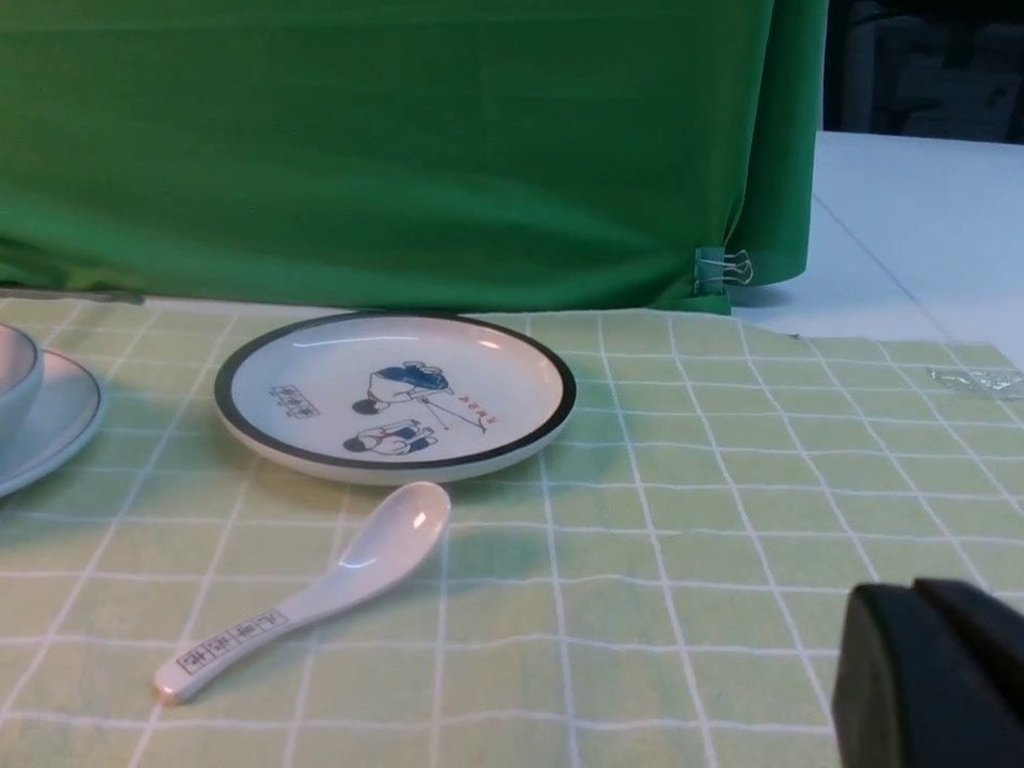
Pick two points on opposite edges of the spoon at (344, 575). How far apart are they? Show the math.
Physical size ≈ 13.2 cm
Edge pixels: (172, 704), (448, 498)
Apparent size = √((448 - 172)² + (704 - 498)²) = 344 px
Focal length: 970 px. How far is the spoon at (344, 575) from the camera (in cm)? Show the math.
Distance from the camera = focal length × physical size / apparent size = 970 × 13.2 / 344 = 37.2 cm
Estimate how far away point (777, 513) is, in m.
0.475
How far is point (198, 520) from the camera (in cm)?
43.3
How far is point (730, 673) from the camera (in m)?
0.369
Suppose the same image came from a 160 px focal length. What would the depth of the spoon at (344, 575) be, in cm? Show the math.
Distance from the camera = focal length × physical size / apparent size = 160 × 13.2 / 344 = 6.1 cm
